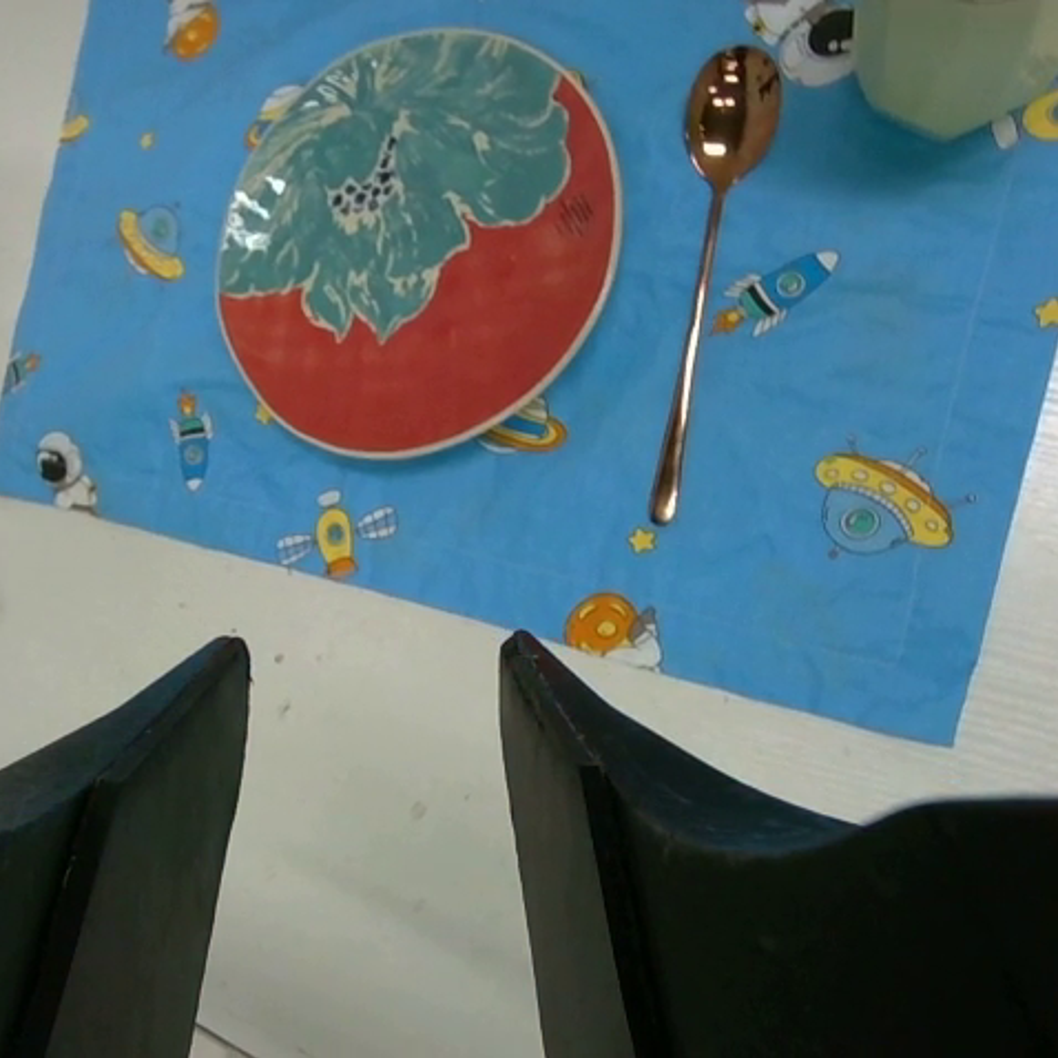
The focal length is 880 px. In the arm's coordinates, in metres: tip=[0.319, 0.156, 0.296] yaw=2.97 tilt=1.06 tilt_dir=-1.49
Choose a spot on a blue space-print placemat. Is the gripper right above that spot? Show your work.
Blue space-print placemat: pixel (893, 282)
Spot straight below the gripper: (638, 653)
Offset right in the image ≈ 0.113 m
Offset up in the image ≈ 0.150 m
Image right, in the arm's axes = (cos(yaw), sin(yaw)) = (cos(2.97), sin(2.97)) = (-0.985, 0.171)
Image up, in the arm's axes = (-sin(yaw), cos(yaw)) = (-0.171, -0.985)
Move = offset right × image right + offset up × image up = 0.113 × (-0.985, 0.171) + 0.150 × (-0.171, -0.985) = (-0.137, -0.128) m
Target = tip + move = (0.319, 0.156) + (-0.137, -0.128) = (0.182, 0.028) m
Length of the move = √((-0.137)² + (-0.128)²) = 0.187 m
Lined up (within 0.02 m)? 0.187 ≥ 0.02, so no
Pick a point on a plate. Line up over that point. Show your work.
Plate: pixel (415, 264)
Spot straight below the gripper: (638, 653)
Offset right in the image ≈ -0.098 m
Offset up in the image ≈ 0.195 m
Image right, in the arm's axes = (cos(yaw), sin(yaw)) = (cos(2.97), sin(2.97)) = (-0.985, 0.171)
Image up, in the arm's axes = (-sin(yaw), cos(yaw)) = (-0.171, -0.985)
Move = offset right × image right + offset up × image up = -0.098 × (-0.985, 0.171) + 0.195 × (-0.171, -0.985) = (0.063, -0.209) m
Target = tip + move = (0.319, 0.156) + (0.063, -0.209) = (0.382, -0.053) m
Length of the move = √(0.063² + (-0.209)²) = 0.218 m
Lined up already (within 0.02 m)? 0.218 ≥ 0.02, so no
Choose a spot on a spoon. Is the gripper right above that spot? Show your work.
Spoon: pixel (735, 98)
Spot straight below the gripper: (638, 653)
Offset right in the image ≈ 0.058 m
Offset up in the image ≈ 0.232 m
Image right, in the arm's axes = (cos(yaw), sin(yaw)) = (cos(2.97), sin(2.97)) = (-0.985, 0.171)
Image up, in the arm's axes = (-sin(yaw), cos(yaw)) = (-0.171, -0.985)
Move = offset right × image right + offset up × image up = 0.058 × (-0.985, 0.171) + 0.232 × (-0.171, -0.985) = (-0.097, -0.219) m
Target = tip + move = (0.319, 0.156) + (-0.097, -0.219) = (0.222, -0.063) m
Length of the move = √((-0.097)² + (-0.219)²) = 0.240 m
Lined up (within 0.02 m)? 0.240 ≥ 0.02, so no
